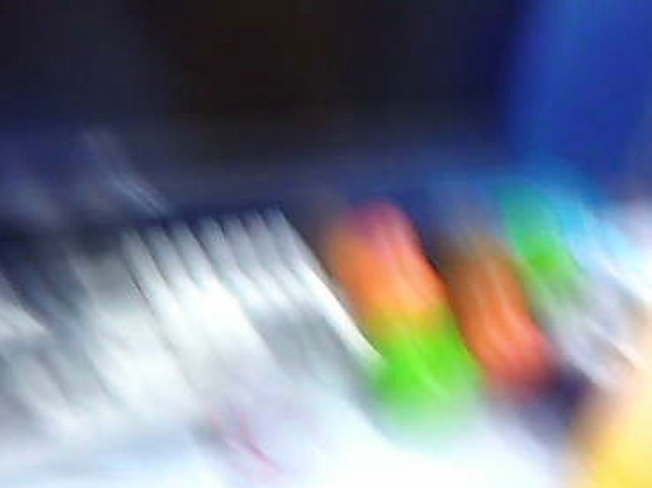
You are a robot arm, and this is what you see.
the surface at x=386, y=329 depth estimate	0.56 metres
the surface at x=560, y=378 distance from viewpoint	0.57 metres
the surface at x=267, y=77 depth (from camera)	0.52 metres
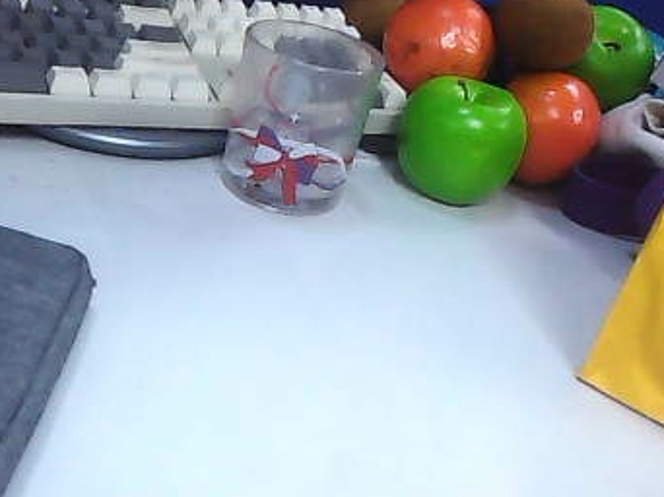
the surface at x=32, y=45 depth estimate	0.51 metres
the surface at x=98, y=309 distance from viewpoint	0.38 metres
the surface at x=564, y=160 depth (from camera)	0.60 metres
